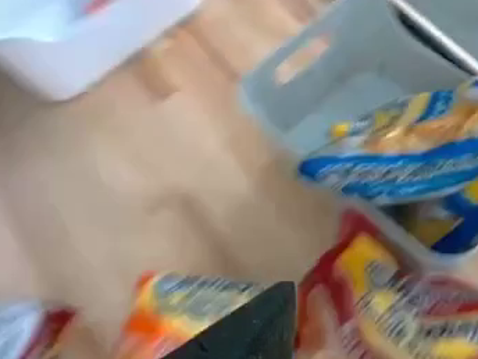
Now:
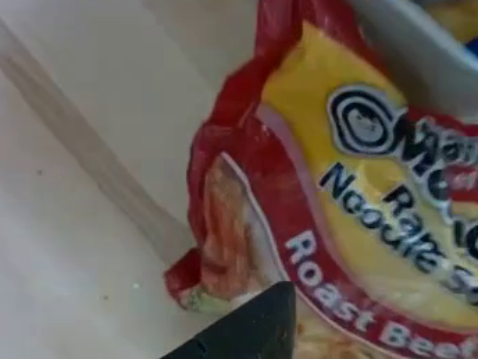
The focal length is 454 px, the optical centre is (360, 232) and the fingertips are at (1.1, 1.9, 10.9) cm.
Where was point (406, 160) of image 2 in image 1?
[397, 292]
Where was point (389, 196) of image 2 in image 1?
[389, 307]
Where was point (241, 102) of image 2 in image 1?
[327, 264]
